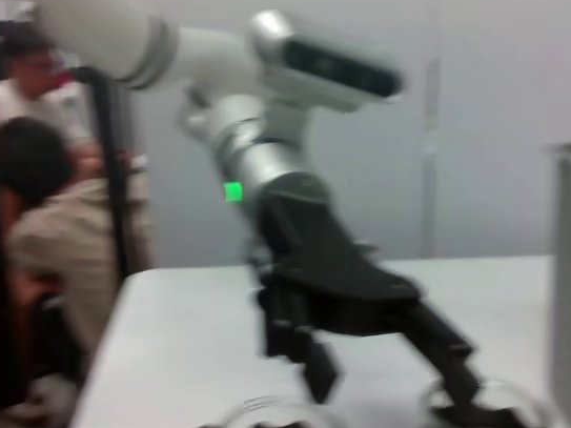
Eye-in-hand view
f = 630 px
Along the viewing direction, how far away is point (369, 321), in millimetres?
It's 375 millimetres away.
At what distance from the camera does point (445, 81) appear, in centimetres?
It's roughly 83 centimetres from the lens.
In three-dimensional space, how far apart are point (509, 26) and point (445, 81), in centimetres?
10 centimetres
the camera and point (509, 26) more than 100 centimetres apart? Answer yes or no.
No
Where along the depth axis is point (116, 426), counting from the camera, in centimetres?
The camera is 46 centimetres from point (116, 426).
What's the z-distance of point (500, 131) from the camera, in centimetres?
It's 84 centimetres away.
